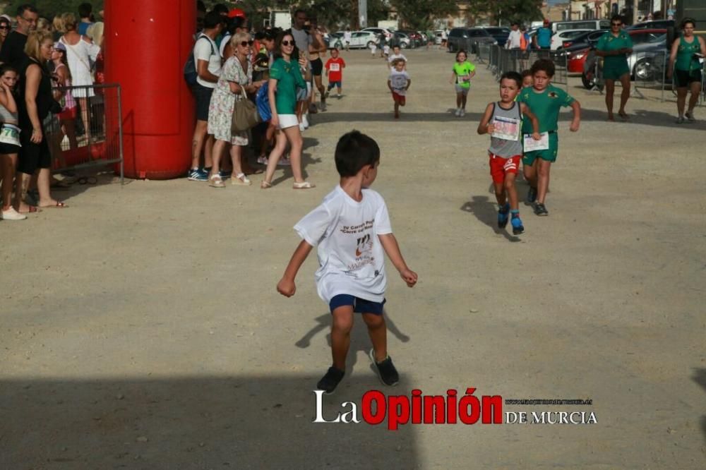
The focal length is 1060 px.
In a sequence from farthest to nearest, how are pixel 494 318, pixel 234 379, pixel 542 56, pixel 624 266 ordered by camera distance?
pixel 542 56, pixel 624 266, pixel 494 318, pixel 234 379

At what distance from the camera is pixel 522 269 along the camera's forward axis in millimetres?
7922

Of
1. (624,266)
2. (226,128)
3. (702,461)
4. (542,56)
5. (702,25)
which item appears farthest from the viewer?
(542,56)

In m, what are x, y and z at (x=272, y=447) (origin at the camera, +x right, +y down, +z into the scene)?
(-0.35, 0.93, 4.67)

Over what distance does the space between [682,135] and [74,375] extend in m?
12.1

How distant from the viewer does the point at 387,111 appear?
68.0 feet

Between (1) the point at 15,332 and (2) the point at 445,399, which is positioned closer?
(2) the point at 445,399

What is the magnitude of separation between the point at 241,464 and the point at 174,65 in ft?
25.8

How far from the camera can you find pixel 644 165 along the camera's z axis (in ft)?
42.3

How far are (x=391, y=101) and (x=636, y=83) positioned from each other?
6.11m

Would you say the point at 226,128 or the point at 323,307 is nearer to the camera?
the point at 323,307

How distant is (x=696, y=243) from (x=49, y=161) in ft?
19.5

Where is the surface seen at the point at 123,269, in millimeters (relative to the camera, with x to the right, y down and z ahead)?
(-1707, 255, 7902)

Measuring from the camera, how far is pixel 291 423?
4.94 m

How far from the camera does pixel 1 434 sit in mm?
4801

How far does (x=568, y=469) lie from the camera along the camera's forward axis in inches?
174

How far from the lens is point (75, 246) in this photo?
8.65 m

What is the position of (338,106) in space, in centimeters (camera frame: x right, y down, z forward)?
(-30, -267, 2200)

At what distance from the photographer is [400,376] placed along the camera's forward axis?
557cm

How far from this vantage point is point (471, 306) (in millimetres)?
6918

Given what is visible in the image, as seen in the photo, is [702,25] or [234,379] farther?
[702,25]

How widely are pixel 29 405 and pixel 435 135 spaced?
11.5 m

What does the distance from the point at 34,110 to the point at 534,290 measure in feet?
16.4
